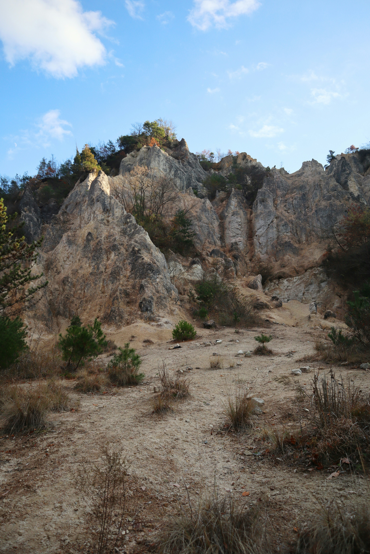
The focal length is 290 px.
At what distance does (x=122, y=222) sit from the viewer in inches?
698

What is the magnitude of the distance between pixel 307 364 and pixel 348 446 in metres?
3.78

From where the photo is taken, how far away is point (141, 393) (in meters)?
5.07

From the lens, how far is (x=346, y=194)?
81.9 ft

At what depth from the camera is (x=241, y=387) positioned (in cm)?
480

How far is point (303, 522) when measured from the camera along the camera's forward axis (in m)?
1.69

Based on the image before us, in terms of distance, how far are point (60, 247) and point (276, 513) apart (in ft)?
59.2

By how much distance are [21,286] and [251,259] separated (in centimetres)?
1816

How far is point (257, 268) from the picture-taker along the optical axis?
2433cm

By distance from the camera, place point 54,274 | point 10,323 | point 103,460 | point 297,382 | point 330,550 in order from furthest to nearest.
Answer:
point 54,274
point 10,323
point 297,382
point 103,460
point 330,550

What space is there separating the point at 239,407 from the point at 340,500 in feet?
5.14

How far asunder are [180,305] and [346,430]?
44.4 feet

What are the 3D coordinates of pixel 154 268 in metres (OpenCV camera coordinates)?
(-1.63, -0.48, 15.26)

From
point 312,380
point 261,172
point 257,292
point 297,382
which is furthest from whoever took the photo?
point 261,172

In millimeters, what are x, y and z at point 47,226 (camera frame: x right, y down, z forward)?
(-9775, -3628, 20353)

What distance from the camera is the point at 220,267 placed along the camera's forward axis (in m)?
21.9

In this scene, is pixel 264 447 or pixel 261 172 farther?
pixel 261 172

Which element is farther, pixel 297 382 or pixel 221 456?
pixel 297 382

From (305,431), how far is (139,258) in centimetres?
1350

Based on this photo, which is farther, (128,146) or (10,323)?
(128,146)

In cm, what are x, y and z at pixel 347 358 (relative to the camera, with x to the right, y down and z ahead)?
(305, 152, 533)

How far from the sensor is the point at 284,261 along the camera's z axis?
23412 millimetres

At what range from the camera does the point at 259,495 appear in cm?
204
